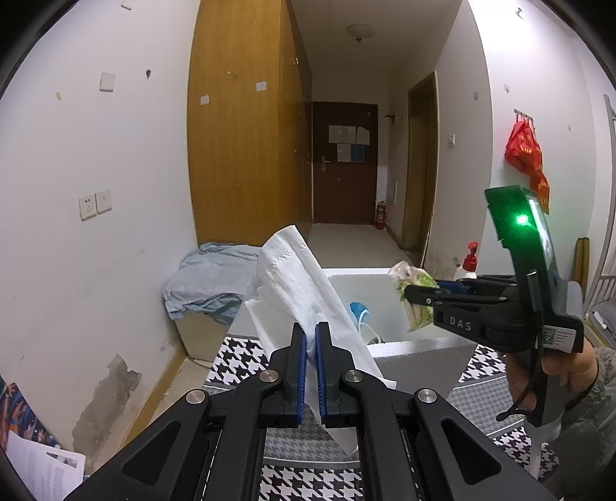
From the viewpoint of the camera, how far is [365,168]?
3463mm

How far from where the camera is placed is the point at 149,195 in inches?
36.71

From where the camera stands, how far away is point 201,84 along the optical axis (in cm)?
100.7

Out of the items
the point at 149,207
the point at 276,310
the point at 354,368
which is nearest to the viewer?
the point at 354,368

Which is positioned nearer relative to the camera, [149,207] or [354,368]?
[354,368]

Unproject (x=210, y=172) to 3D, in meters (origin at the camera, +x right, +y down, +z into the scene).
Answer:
(-0.599, -0.580, 1.262)

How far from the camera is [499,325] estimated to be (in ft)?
0.335

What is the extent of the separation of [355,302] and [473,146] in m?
1.562

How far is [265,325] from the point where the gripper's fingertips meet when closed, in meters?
0.025

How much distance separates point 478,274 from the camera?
1285 millimetres

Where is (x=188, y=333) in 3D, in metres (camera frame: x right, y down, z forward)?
(-0.666, 0.360, 1.150)

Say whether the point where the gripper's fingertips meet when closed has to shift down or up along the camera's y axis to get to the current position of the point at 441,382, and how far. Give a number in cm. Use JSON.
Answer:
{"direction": "down", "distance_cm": 9.1}

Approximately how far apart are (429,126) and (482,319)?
2.684 meters

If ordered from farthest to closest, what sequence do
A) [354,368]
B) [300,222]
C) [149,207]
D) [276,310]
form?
[300,222] → [149,207] → [276,310] → [354,368]

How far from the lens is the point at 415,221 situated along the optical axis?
8.819ft

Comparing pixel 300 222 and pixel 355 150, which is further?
pixel 355 150

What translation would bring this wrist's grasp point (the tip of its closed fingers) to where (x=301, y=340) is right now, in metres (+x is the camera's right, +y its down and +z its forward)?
(-0.003, -0.002, -0.025)

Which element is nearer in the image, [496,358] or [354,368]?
[354,368]

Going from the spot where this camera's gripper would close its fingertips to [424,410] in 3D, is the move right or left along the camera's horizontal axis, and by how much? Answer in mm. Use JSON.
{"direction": "right", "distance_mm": 36}

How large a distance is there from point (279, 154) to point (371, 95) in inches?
114.08

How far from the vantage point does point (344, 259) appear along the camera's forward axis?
2610 millimetres

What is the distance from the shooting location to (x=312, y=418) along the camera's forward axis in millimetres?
284

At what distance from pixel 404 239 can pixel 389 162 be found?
1361mm

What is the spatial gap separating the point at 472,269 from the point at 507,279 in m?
0.229

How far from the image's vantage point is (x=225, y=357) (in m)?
0.389

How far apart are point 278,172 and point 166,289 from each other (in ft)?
2.893

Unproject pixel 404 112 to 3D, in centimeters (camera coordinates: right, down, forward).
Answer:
(117.4, -191.3, 229.1)
